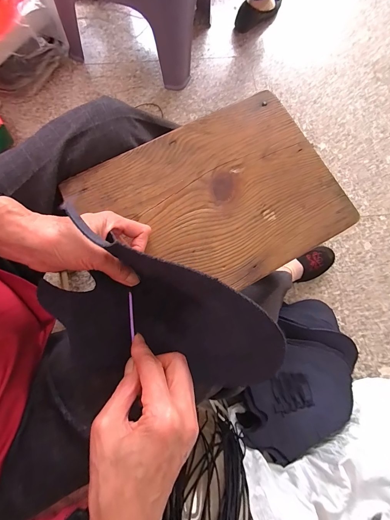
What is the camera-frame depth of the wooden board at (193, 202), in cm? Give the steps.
Edge pixels: (78, 211), (288, 113)
Physical span parallel to the image plane ≈ 30.6 cm
Span in pixels = √((288 − 78)² + (211 − 113)²) = 232 px
Focal length ≈ 270 px
Depth = focal length × physical span ÷ span in pixels = 270 × 30.6 ÷ 232 = 35.6 cm
